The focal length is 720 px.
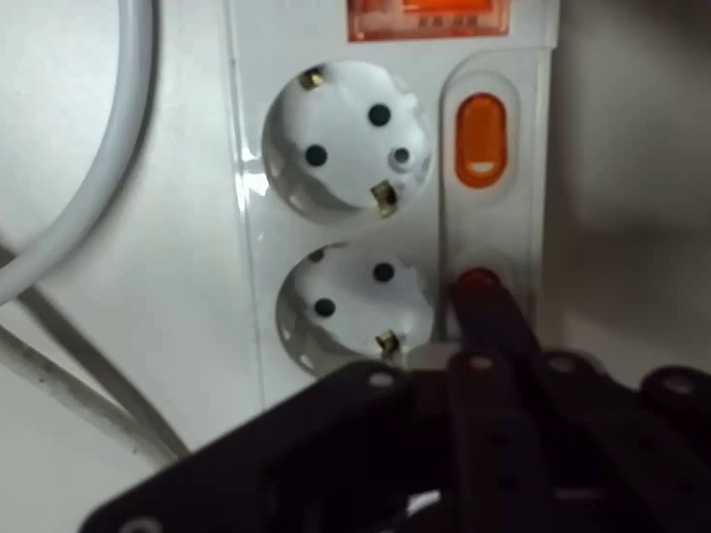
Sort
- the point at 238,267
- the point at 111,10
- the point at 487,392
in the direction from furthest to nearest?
the point at 238,267 → the point at 111,10 → the point at 487,392

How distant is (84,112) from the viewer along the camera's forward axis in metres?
0.198

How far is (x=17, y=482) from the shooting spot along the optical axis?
0.239 metres

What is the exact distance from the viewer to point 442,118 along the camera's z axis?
0.537 ft

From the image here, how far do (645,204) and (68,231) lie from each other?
163mm

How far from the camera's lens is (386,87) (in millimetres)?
166

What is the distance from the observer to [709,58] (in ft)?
0.630

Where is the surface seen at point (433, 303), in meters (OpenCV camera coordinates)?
(0.019, 0.009, 0.179)

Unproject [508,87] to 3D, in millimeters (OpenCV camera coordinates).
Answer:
(34, -40, 160)

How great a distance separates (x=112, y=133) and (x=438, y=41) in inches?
3.63

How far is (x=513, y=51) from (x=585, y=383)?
2.99 inches

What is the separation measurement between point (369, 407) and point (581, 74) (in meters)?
0.125

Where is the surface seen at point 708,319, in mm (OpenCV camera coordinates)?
(107, 16, 218)

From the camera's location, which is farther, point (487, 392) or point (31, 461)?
point (31, 461)

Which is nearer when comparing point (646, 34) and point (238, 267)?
point (646, 34)

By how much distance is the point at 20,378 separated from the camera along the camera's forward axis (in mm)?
226

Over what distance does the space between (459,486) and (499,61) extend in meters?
0.102

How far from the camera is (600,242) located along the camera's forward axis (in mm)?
210

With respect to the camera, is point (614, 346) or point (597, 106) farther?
point (614, 346)

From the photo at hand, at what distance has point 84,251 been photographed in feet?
0.692

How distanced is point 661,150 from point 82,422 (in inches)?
7.64

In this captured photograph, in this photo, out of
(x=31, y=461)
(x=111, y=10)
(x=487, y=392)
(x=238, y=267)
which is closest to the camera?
(x=487, y=392)

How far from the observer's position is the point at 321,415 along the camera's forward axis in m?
0.110
